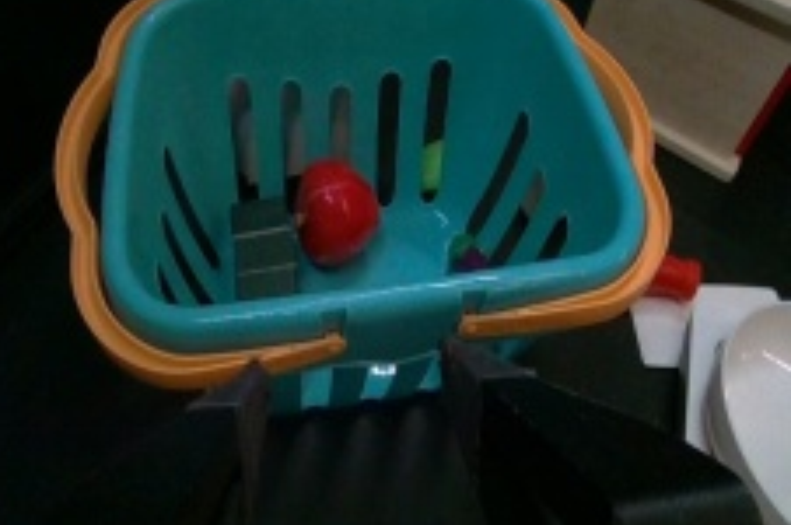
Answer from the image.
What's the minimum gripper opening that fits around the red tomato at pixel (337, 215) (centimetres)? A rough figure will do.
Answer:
~5 centimetres
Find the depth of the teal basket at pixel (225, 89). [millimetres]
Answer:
~333 millimetres
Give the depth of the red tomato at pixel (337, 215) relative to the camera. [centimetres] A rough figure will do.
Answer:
~35 centimetres
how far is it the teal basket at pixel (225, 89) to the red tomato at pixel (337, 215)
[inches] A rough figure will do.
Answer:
~4 inches
